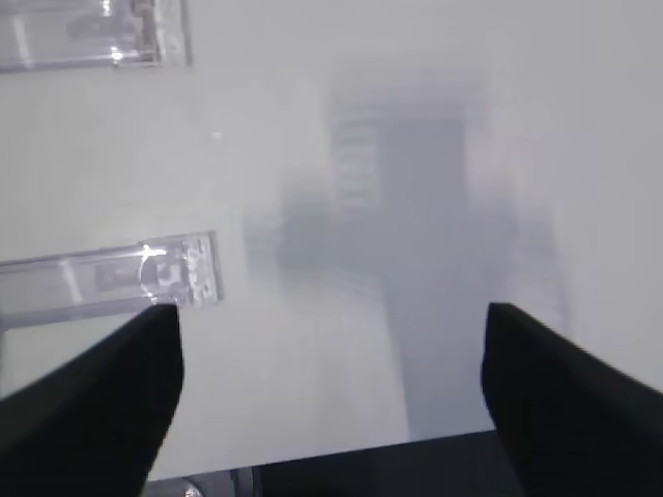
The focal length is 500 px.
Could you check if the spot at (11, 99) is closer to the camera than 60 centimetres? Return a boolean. true
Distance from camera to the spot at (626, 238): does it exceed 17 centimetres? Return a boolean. true
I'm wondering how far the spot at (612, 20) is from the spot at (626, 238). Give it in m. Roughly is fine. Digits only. 0.12
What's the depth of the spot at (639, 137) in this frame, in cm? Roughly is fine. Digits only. 29
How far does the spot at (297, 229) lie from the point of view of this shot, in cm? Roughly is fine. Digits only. 27
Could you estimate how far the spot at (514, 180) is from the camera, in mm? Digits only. 283
